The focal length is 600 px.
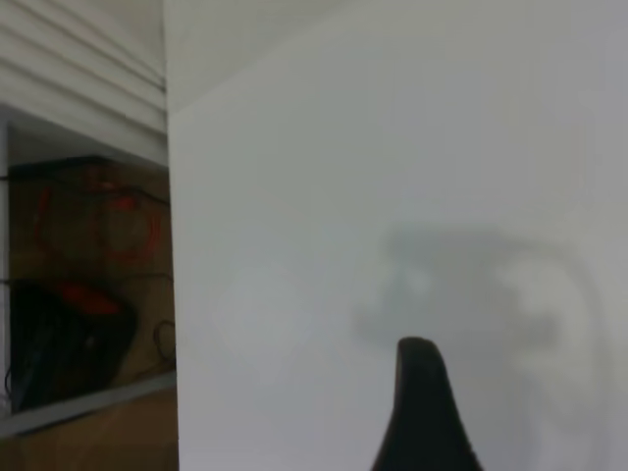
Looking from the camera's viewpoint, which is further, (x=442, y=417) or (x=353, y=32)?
(x=353, y=32)

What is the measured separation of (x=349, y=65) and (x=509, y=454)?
1.200ft

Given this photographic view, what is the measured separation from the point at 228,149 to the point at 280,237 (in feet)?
0.339

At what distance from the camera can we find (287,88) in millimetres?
572

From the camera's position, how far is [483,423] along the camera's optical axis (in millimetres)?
505

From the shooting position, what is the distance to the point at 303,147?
564 mm

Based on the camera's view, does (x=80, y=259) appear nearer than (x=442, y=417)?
No

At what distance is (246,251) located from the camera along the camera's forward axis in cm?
57.6

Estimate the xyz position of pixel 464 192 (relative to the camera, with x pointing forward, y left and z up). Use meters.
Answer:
(0.519, -0.124, 0.043)

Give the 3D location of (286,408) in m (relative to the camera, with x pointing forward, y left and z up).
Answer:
(0.555, 0.032, -0.153)

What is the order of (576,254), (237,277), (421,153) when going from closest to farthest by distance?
1. (576,254)
2. (421,153)
3. (237,277)

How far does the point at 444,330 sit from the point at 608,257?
0.143m

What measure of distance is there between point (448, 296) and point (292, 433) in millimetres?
190

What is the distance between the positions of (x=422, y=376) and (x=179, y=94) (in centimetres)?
55.2

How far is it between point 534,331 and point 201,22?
16.84 inches

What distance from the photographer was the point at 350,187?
1.800 ft

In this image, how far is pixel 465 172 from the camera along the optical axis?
51.9 cm

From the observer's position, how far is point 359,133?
54.9 centimetres

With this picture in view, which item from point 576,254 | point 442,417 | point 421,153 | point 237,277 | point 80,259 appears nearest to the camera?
point 442,417

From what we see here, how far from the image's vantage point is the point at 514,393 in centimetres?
49.9

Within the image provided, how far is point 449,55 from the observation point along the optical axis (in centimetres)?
52.8

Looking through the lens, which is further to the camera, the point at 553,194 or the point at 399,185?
the point at 399,185

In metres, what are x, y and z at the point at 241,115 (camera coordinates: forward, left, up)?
(0.585, 0.077, 0.124)
